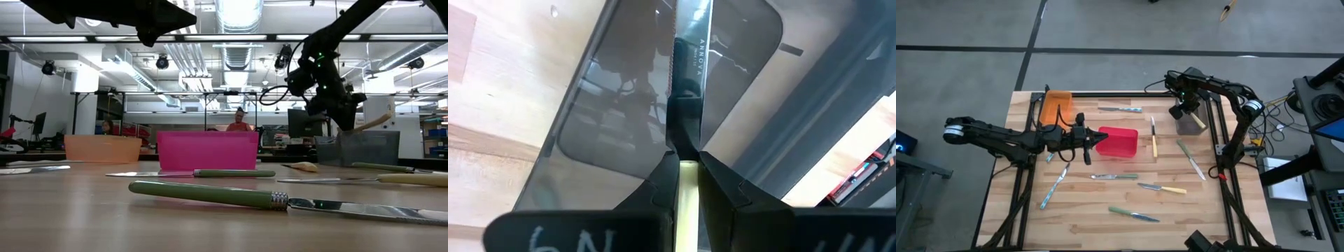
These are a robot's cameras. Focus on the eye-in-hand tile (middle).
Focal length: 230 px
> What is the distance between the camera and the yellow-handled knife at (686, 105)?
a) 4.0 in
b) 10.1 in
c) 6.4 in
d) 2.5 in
a)
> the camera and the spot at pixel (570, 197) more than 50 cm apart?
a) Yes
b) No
b)
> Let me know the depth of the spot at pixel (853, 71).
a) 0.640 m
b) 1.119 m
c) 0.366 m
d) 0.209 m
d)
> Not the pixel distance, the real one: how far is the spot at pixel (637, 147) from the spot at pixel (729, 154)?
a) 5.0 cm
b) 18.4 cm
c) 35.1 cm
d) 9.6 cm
d)
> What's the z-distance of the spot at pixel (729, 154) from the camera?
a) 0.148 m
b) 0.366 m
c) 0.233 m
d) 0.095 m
c)
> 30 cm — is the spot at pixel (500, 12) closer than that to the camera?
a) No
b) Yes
b)
